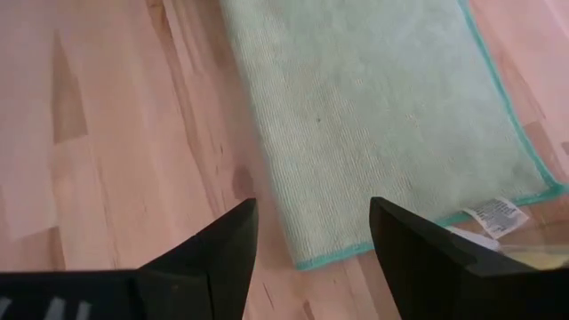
Prompt: Which side of the image is free of the white care tag near [499, 216], right or left?
a) left
b) right
Response: a) left

Prompt: Which side of the white care tag near [499, 216] is its near side to the gripper, left or right, as the camera sees it?
a) left
b) right
Response: a) left

